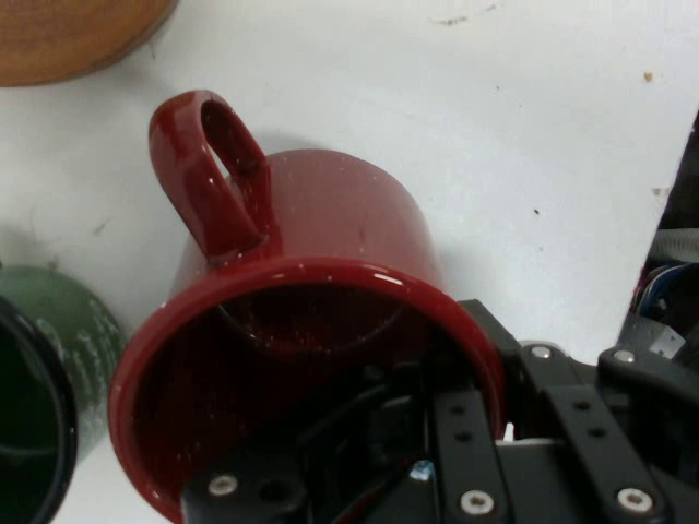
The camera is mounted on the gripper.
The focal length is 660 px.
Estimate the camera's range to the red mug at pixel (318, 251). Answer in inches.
roughly 5.3 in
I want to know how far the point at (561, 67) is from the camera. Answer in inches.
roughly 10.2 in
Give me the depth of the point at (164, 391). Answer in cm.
roughly 17.9 cm
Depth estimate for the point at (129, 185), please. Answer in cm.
roughly 25.5 cm
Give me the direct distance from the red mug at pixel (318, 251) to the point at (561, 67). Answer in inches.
roughly 6.7 in
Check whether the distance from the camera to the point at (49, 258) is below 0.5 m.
yes
